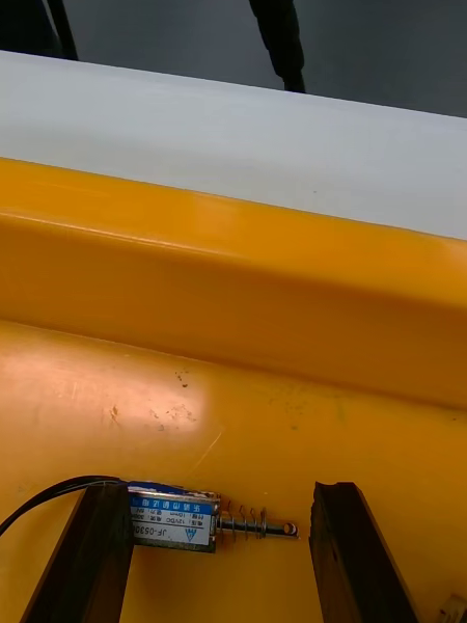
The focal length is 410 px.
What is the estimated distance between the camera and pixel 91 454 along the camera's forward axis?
12.7 cm

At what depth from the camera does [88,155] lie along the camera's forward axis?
0.17 m

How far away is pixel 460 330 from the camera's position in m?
0.09

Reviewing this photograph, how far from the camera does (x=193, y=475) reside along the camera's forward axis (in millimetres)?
127

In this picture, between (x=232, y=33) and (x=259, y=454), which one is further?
(x=232, y=33)

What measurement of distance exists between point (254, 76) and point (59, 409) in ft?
3.75

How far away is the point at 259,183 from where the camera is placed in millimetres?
172

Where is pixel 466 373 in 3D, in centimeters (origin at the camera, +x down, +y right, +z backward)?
(1.6, 6.2, -10.9)

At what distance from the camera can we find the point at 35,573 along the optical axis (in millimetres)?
115

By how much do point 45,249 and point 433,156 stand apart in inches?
6.70

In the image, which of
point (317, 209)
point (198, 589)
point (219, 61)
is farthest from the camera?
point (219, 61)

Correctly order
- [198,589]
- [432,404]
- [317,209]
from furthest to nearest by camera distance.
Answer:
[317,209], [432,404], [198,589]

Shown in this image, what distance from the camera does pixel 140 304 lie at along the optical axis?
107 mm

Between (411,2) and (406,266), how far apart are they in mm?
1497

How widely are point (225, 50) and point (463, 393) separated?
1216 mm

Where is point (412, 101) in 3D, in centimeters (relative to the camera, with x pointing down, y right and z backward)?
(-55.1, 46.9, -105.8)

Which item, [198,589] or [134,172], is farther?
[134,172]

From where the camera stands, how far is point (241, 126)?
184 mm

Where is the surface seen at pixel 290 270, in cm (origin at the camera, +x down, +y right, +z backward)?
(-0.8, 1.1, -8.0)

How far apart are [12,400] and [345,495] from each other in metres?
0.11

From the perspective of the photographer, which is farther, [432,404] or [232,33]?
[232,33]

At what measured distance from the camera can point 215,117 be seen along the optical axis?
7.29 inches

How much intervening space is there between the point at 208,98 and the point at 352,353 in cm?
14.4
